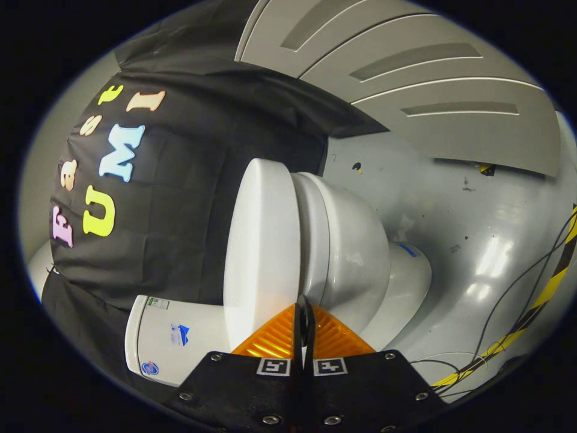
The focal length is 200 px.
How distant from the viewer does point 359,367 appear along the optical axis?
55mm

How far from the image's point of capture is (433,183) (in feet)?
1.481

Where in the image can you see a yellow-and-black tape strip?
[549, 288]

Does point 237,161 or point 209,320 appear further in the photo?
point 237,161

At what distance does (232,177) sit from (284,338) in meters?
1.045

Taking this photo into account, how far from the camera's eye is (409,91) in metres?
0.194

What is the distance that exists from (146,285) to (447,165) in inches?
65.65

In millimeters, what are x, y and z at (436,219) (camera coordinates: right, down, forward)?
(400, 6, 426)

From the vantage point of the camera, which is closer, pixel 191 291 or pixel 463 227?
pixel 463 227

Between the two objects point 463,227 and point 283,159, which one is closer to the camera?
point 463,227

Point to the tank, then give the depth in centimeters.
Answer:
(170, 337), 33.2 centimeters

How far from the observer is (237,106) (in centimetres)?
96.7

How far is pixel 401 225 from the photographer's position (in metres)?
0.528

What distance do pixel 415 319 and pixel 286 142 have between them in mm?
1133

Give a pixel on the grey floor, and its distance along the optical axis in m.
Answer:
(477,222), 0.313 m

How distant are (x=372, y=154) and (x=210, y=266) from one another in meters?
1.090

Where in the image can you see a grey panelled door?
(429, 90)

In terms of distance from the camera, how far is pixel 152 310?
0.394 m

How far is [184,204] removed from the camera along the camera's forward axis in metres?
1.003

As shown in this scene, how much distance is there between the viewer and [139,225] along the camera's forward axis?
948 mm

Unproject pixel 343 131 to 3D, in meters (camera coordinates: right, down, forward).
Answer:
(0.284, -0.533, 0.946)
